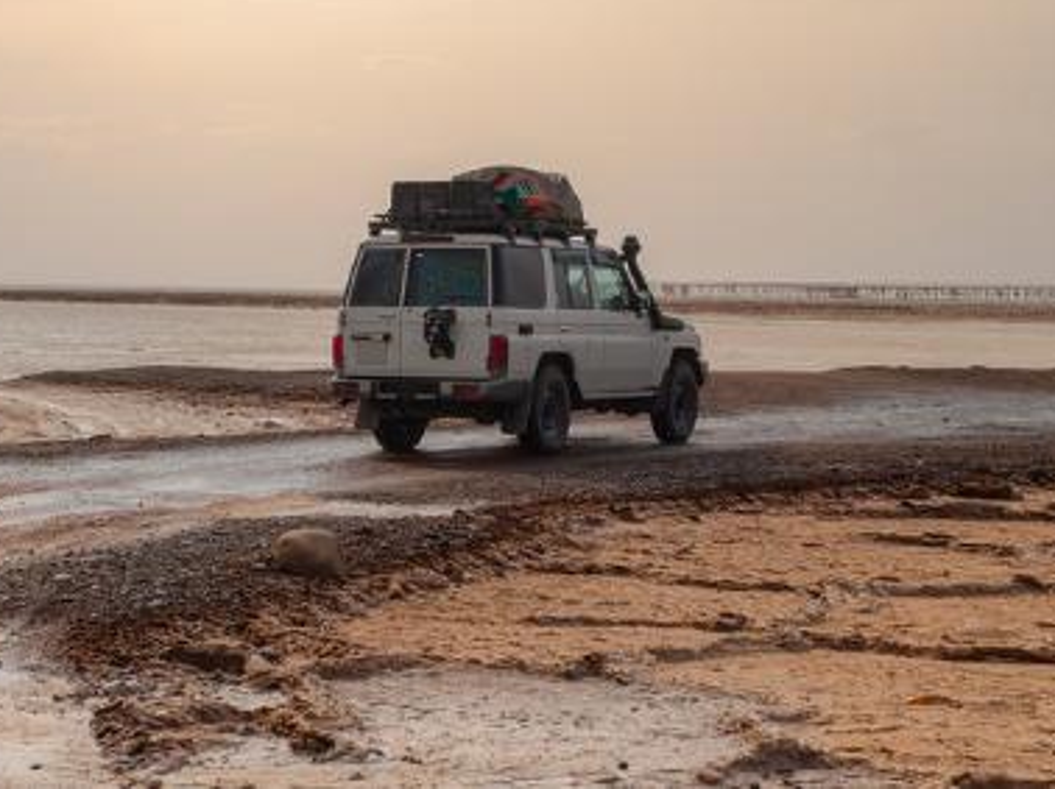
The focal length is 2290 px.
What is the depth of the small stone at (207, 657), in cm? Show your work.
Endpoints: (167, 654), (248, 659)
Real span: about 40.1 cm
Span in pixels = sqrt((248 - 167)^2 + (659 - 654)^2) = 81 px
Distance = focal length * real span / span in pixels = 2290 * 40.1 / 81 = 1133.7 cm
